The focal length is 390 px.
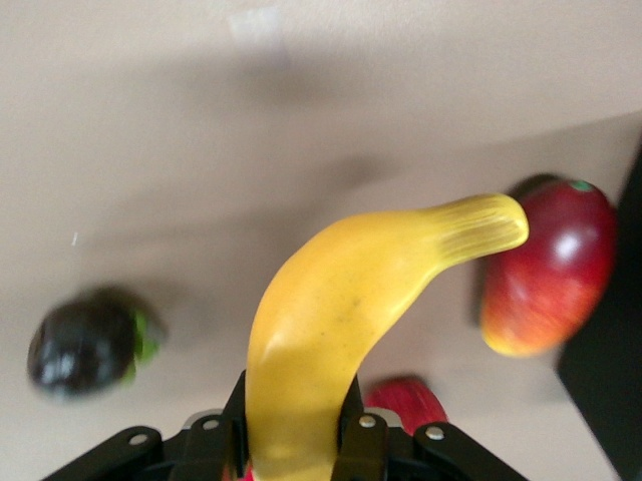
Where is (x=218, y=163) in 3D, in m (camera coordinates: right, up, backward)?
(-0.060, 0.046, -0.219)

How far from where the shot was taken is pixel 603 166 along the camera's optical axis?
0.236 meters

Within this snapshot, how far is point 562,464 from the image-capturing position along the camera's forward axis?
397mm

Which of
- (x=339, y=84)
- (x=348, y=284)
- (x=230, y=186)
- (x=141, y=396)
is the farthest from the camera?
(x=141, y=396)

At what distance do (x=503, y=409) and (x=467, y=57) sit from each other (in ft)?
0.977

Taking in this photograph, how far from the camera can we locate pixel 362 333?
0.399ft

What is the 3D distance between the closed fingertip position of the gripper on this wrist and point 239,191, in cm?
11.9

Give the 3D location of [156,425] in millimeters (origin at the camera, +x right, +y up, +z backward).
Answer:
(-142, -154, -328)

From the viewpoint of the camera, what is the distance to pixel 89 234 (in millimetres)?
237

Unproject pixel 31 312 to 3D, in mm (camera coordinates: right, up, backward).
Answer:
(-199, -46, -262)

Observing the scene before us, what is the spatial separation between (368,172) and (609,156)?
14.7cm

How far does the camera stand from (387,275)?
118mm

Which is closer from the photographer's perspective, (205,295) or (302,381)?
(302,381)

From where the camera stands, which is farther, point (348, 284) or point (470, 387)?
point (470, 387)

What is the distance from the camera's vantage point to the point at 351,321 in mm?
119

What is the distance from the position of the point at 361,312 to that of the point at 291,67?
5.50 inches

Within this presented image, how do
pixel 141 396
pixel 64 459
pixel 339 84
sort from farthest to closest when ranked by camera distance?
pixel 64 459
pixel 141 396
pixel 339 84

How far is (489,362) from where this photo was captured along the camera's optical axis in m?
0.315

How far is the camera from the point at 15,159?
212mm

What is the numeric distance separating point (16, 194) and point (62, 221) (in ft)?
0.088

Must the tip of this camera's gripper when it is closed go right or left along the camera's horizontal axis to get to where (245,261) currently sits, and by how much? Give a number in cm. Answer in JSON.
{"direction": "left", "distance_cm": 4.0}

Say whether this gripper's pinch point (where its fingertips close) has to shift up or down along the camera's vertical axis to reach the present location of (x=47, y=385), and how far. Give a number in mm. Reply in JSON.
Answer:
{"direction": "down", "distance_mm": 20}

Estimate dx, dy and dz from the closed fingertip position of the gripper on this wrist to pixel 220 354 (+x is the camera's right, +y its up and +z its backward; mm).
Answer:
(-68, -20, -127)

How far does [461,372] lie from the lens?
12.52 inches

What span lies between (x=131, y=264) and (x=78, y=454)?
0.218 m

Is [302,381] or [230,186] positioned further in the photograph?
[230,186]

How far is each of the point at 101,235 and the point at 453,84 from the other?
223 mm
